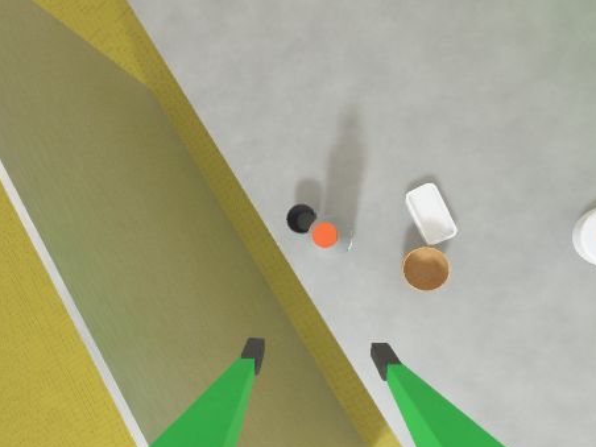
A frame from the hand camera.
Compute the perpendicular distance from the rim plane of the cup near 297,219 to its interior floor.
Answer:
0.047 m
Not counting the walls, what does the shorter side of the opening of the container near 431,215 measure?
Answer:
0.042 m
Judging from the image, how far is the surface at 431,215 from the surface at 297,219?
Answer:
0.230 m
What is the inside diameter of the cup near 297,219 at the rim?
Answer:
0.047 m
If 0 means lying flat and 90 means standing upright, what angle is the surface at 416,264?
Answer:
0°
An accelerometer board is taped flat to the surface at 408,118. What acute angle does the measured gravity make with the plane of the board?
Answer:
90°
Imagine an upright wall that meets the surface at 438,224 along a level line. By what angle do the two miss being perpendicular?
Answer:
0°
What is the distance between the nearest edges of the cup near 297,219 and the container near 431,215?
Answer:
0.151 m
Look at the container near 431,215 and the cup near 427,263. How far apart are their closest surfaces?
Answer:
0.010 m
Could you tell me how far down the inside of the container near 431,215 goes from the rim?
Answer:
0.013 m
